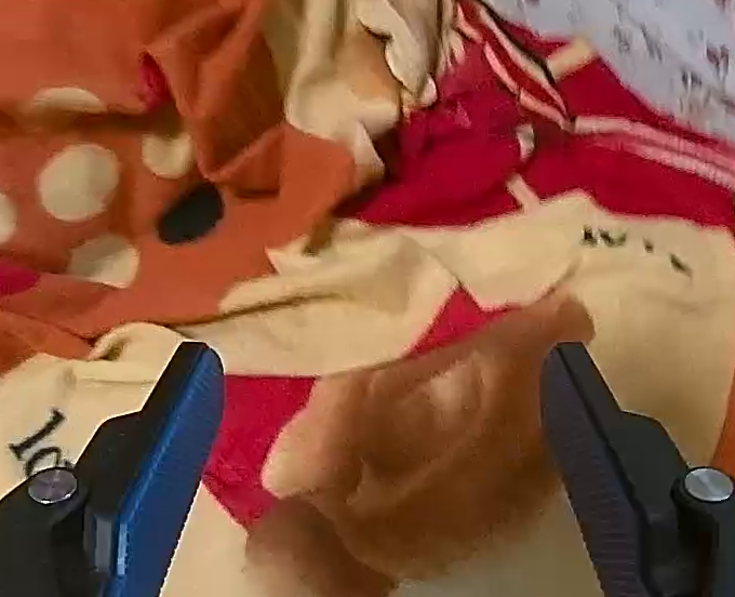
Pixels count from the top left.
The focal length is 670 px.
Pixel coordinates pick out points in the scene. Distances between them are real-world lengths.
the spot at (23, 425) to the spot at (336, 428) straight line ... 11.9 cm
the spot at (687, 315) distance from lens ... 24.9 cm
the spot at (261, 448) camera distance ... 22.2 cm
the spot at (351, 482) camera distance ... 21.1 cm
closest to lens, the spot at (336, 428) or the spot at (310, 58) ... The spot at (336, 428)
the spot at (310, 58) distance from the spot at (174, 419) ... 25.3 cm
